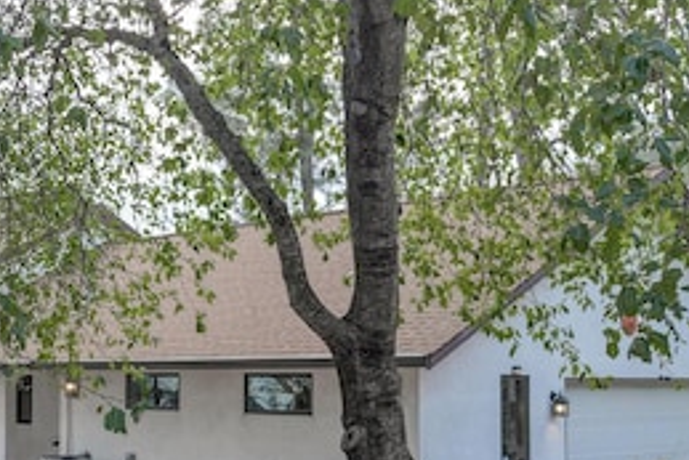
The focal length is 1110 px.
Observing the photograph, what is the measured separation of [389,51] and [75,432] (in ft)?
34.4

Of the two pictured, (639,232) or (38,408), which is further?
(38,408)

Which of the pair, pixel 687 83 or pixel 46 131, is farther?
pixel 46 131

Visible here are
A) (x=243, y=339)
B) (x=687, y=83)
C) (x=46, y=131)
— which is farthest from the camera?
(x=243, y=339)

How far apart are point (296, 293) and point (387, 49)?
133 cm

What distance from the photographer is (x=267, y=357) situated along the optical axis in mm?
12120

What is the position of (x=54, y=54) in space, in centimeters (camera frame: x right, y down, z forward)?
(-157, -96, 601)

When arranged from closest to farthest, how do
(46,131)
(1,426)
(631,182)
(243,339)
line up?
1. (631,182)
2. (46,131)
3. (243,339)
4. (1,426)

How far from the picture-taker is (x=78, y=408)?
1497cm

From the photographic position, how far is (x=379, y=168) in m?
5.83

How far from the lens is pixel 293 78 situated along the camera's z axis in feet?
17.8

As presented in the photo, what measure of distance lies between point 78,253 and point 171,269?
3.19 ft

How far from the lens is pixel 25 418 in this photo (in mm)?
16937

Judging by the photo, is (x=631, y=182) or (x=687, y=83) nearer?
(x=631, y=182)

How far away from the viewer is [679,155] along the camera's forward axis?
3432mm

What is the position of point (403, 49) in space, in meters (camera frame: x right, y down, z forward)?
(0.28, -0.92, 5.97)

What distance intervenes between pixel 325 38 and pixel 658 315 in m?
3.41

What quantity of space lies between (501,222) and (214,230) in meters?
1.78

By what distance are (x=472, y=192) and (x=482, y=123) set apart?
47 centimetres

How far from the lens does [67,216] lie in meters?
6.08

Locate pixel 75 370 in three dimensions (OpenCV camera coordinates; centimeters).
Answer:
(-129, 67, 521)

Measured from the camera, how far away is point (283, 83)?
18.7ft

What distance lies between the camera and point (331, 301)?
13135 millimetres
